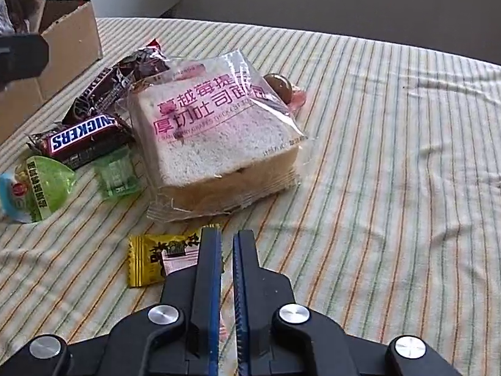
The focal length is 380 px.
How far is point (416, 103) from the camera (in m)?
0.269
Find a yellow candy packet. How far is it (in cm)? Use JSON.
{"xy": [152, 254], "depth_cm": 17.9}
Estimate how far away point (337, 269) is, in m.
0.169
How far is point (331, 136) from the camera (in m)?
0.247
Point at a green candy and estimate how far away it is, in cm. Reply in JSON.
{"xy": [118, 174], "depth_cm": 22.5}
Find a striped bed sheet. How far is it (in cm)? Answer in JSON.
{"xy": [464, 186], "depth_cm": 20.0}
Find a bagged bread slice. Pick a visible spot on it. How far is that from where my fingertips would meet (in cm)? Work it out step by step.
Where the fingertips would meet: at (223, 247), depth ≈ 12.9 cm
Bagged bread slice: at (219, 137), depth ≈ 20.3 cm
Ahead = object depth - fingertip depth = 20.3 - 12.9 = 7.4 cm
Right of the fingertips ≈ -0.2 cm
Down from the fingertips ≈ -4.0 cm
Straight-line distance = √(ahead² + right² + down²) = √(7.4² + (-0.2)² + (-4.0)²) = 8.4 cm
